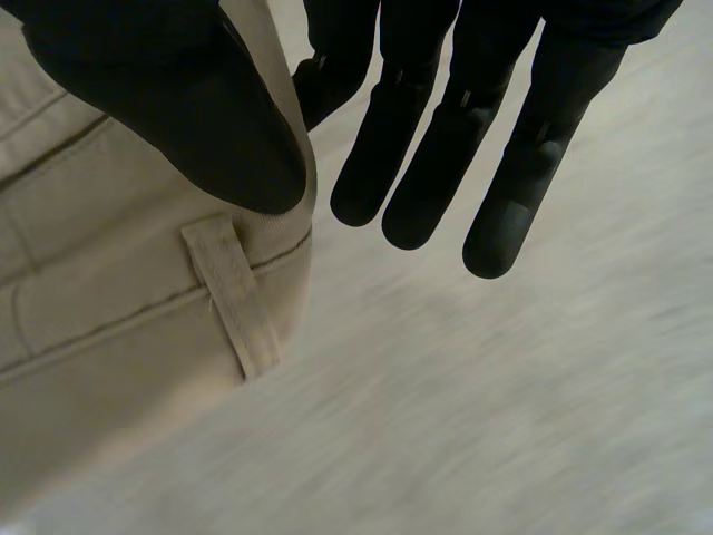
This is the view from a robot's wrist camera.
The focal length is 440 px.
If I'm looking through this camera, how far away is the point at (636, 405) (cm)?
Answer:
~47.9 cm
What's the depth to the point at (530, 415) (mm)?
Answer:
~482 mm
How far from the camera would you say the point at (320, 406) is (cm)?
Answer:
~48.4 cm
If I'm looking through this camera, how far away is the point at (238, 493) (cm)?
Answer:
~50.2 cm
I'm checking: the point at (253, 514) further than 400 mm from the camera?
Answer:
Yes
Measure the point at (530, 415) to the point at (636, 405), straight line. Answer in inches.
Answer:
~4.6 in
